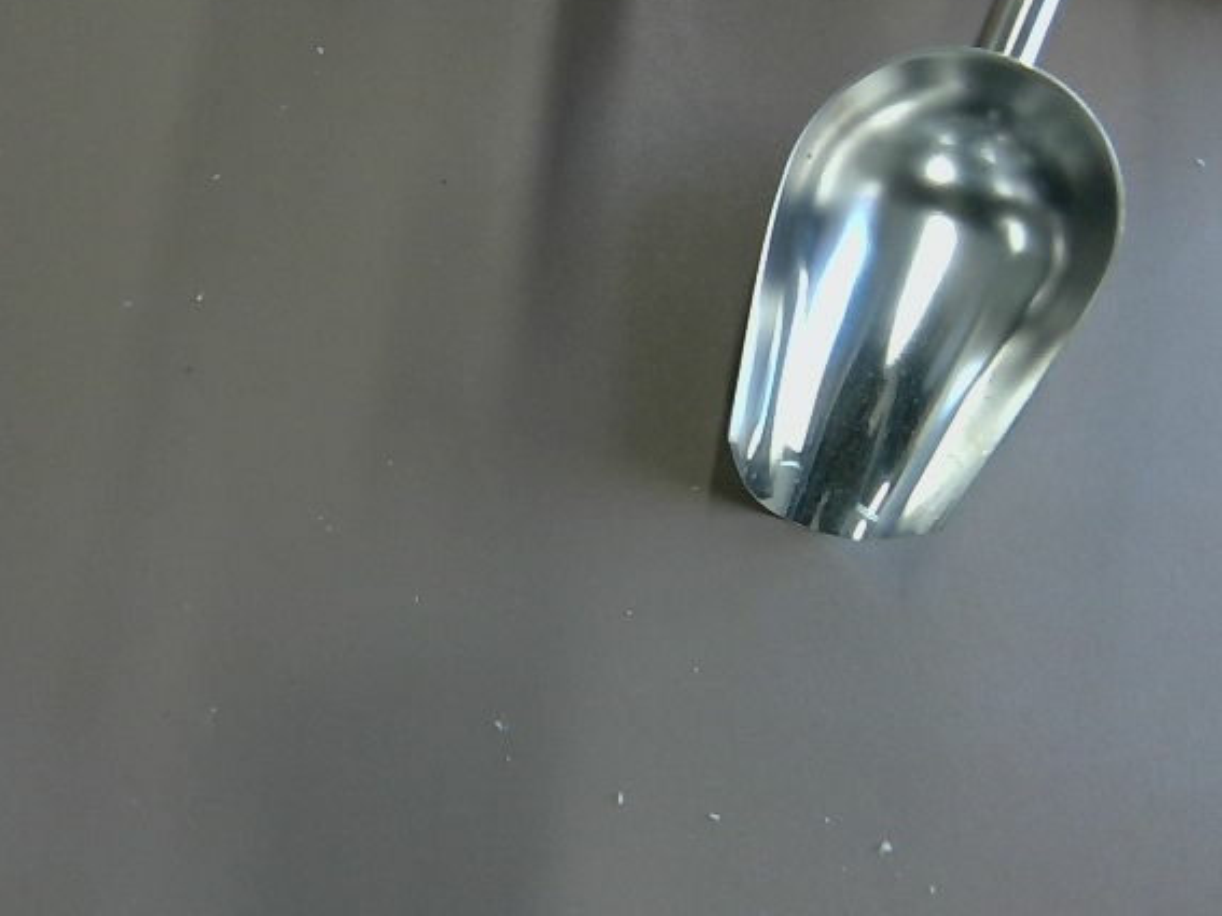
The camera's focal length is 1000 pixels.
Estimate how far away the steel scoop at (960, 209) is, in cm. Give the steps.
Real span ~ 9.5 cm
Edge pixels: (815, 118), (1092, 292)
Span in the image = sqrt((1092 - 815)**2 + (292 - 118)**2) = 327 px
Depth = focal length * real span / span in the image = 1000 * 9.5 / 327 = 29.1 cm
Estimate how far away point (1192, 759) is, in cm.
30.1
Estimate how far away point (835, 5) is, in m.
0.34
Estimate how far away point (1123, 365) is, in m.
0.32
